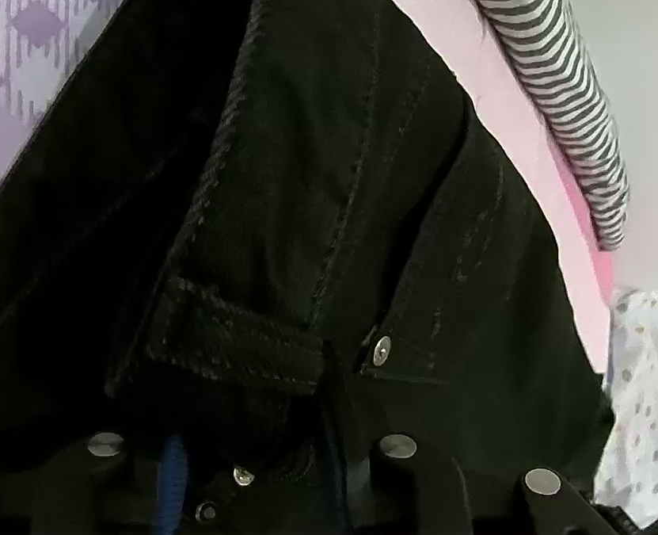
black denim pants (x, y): (x=309, y=195)
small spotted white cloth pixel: (x=651, y=401)
